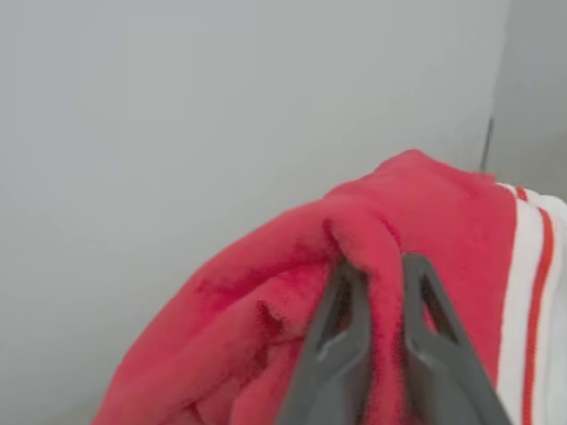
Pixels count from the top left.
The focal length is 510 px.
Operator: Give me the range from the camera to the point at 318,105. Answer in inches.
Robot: The camera is 17.5 in from the point at 318,105.
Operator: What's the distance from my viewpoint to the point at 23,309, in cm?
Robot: It's roughly 41.1 cm from the lens.
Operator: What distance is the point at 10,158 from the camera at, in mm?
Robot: About 351 mm.
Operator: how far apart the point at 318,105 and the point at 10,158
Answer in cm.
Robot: Close to 22.5 cm.
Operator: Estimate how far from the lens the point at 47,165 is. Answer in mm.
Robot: 363 mm or so.
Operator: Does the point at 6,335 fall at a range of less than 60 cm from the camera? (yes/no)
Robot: Yes.
